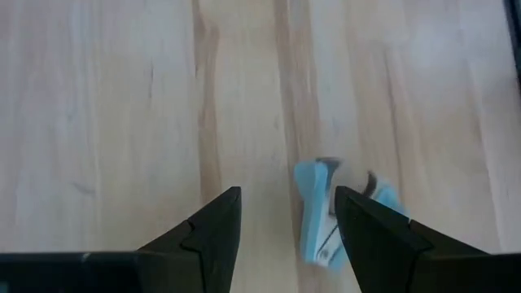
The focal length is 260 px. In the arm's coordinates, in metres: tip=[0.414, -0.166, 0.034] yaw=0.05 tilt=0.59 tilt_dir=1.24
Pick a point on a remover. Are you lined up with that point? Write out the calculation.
Remover: at (319, 213)
Where the gripper would land: (267, 196)
Error right in the image ≈ 0.024 m
Error up in the image ≈ -0.008 m
Image right, in the arm's axes = (cos(yaw), sin(yaw)) = (cos(0.05), sin(0.05)) = (0.999, 0.050)
Image up, in the arm's axes = (-sin(yaw), cos(yaw)) = (-0.050, 0.999)
Move = error right * image right + error up * image up = 0.024 * (0.999, 0.050) + (-0.008) * (-0.050, 0.999) = (0.024, -0.007) m
New position = tip + move = (0.414, -0.166) + (0.024, -0.007) = (0.438, -0.173) m
Distance to move = sqrt(0.024^2 + (-0.007)^2) = 0.025 m
Lined up (within 0.02 m)? 0.025 >= 0.02, so no
